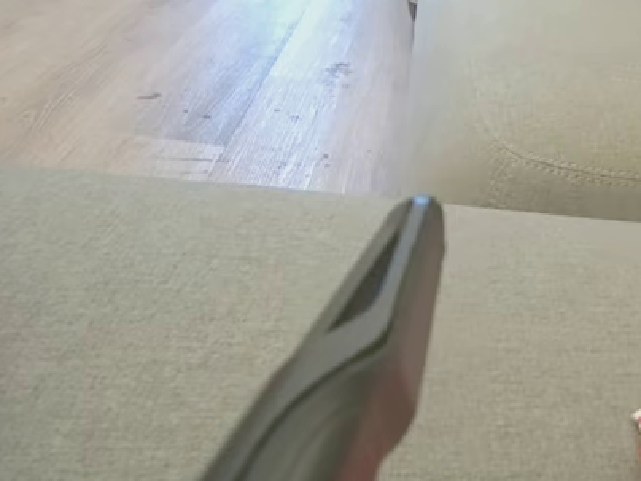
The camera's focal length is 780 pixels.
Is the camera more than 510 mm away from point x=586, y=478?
no
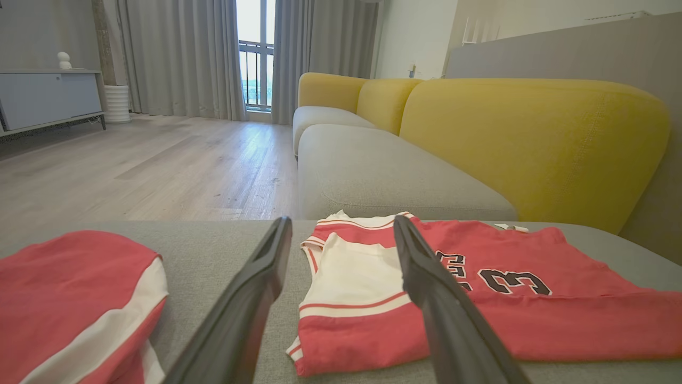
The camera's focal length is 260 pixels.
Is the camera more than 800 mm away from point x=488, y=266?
no
